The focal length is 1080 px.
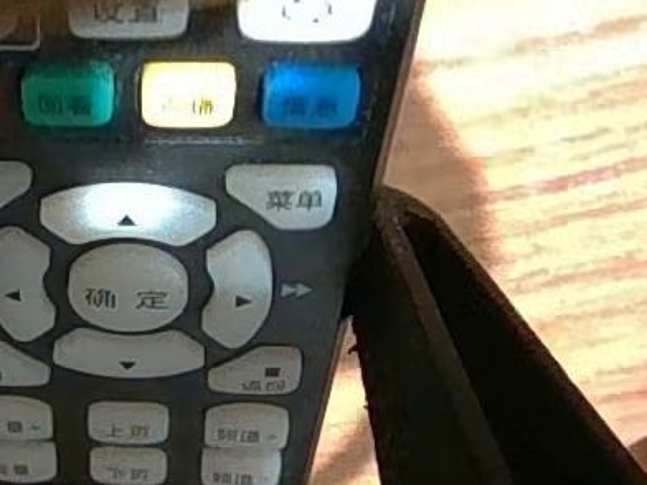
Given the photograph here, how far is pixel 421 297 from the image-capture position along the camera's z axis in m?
0.116

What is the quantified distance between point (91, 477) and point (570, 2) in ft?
0.327

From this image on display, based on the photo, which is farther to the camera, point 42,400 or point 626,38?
point 626,38

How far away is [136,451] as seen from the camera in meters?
0.143

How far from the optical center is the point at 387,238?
0.414ft

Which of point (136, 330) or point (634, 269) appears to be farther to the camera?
point (634, 269)

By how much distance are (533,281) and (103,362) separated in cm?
9.3

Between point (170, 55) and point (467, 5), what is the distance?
72 millimetres

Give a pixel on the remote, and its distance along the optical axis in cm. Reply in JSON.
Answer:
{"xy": [131, 340], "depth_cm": 13.1}

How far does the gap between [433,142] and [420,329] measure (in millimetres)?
73

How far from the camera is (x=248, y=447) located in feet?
0.475

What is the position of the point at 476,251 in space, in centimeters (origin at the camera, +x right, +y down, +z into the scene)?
(2.4, 0.2, 19.6)

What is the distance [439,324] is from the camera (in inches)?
4.43

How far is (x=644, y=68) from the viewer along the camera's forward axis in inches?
7.30

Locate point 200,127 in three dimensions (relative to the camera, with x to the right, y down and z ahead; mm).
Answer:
(-13, -12, 116)

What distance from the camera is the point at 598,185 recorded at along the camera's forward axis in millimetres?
195

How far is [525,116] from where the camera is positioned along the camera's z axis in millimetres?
184
